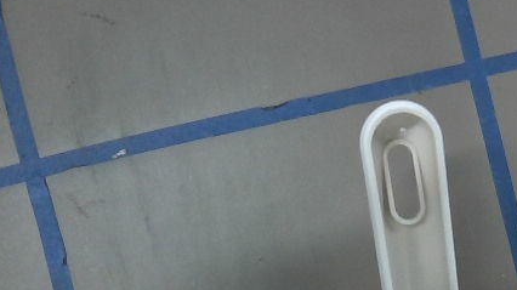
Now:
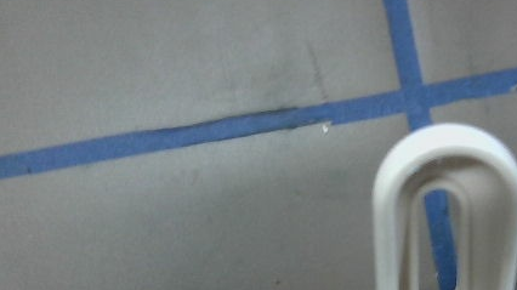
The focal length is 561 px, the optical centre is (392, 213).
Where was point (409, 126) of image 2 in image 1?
[29, 193]
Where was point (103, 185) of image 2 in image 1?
out of view
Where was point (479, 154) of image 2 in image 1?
moved
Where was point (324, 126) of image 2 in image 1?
out of view
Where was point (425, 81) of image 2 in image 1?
[40, 155]
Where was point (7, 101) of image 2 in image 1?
out of view
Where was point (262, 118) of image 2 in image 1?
out of view
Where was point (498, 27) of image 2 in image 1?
[99, 107]
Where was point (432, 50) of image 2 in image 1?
[45, 128]
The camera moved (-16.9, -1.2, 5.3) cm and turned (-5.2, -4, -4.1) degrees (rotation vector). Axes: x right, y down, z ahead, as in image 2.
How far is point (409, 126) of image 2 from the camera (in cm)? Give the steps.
In image 1: (29, 193)
Lens distortion: small
Corrected for the turn = (29, 193) rotated by (5.2, 4, 4.1) degrees = (83, 120)
Shift in x = 83 - 409 = -326 px
Pixels from centre = 83 - 392 = -309 px
Depth = (focal length * move right - pixels from centre * move ahead) / shift = (561 * (-16.9) - (-309) * 5.3) / (-326) = (-9480.9 - (-1637.7)) / (-326) = -7843.2 / (-326) = 24.1 cm
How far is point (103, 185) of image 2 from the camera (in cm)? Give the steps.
In image 1: out of view, so can't triangulate
Depth: about 24.3 cm
